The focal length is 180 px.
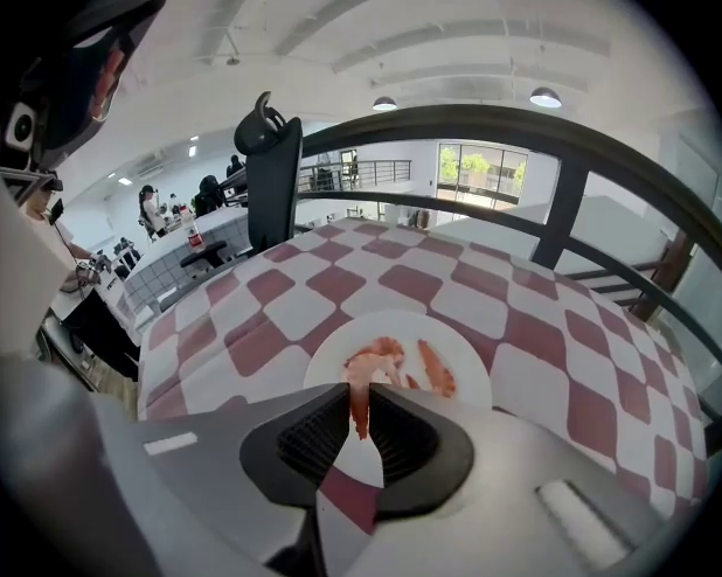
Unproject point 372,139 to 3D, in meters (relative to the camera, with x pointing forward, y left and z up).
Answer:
(0.387, -0.029, 0.393)

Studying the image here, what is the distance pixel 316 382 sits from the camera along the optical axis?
0.435 ft

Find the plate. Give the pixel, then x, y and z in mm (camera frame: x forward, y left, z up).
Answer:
(471, 383), at (116, -88, -75)

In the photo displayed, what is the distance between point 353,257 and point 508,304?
0.809 feet

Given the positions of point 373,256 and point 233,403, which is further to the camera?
point 373,256

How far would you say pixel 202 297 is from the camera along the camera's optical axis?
251 mm

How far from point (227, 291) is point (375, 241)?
291mm

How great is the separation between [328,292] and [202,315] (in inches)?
8.01

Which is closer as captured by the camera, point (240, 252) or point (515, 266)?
point (515, 266)

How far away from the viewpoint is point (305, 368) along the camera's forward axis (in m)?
0.152

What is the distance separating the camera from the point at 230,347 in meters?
0.171

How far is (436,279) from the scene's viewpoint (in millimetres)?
237

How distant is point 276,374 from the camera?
147 mm

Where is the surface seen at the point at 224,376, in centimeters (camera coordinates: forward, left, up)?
(14.2, 14.0, -9.0)

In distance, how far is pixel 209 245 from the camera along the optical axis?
0.664 metres

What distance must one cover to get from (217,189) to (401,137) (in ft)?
7.238

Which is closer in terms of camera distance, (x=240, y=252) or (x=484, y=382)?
(x=484, y=382)

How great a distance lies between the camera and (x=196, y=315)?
0.706 feet
